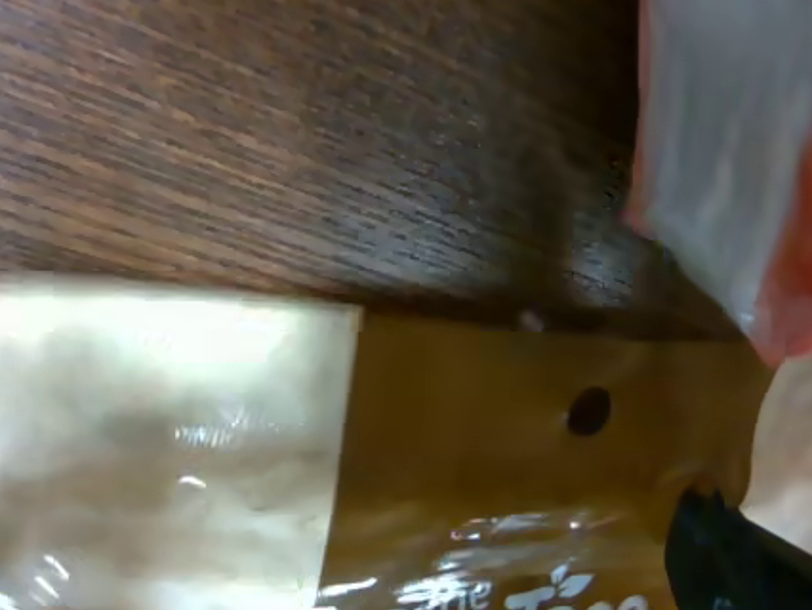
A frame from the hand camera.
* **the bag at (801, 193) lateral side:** Right
